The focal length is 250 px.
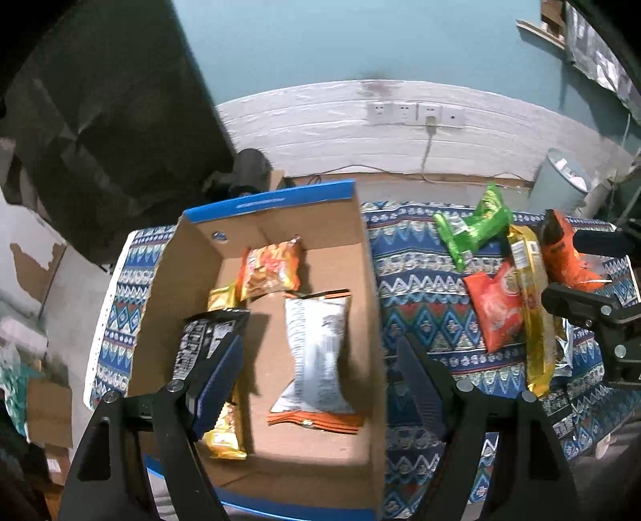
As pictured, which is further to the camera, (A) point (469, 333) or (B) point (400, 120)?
(B) point (400, 120)

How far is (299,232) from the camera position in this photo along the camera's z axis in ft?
1.039

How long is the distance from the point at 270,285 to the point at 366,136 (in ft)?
2.308

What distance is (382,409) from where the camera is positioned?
0.449ft

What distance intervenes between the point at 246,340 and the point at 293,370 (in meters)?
0.072

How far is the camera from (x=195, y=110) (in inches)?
22.32

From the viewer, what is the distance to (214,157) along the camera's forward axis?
2.355ft

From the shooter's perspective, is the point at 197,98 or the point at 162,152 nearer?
the point at 162,152

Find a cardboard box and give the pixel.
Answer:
(362, 289)

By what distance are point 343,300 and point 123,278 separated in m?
0.435

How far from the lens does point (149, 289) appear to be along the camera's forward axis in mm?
221

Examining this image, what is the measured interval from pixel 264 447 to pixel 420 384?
231 millimetres

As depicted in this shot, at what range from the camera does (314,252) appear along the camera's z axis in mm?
345

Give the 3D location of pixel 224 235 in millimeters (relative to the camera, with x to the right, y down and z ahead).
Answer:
(-133, -48, 326)

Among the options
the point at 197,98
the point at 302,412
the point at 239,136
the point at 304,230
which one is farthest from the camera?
the point at 239,136

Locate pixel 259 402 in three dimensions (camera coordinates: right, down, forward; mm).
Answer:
(-68, 153, 249)

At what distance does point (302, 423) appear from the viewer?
0.202 m

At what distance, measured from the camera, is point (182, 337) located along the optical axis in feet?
0.839
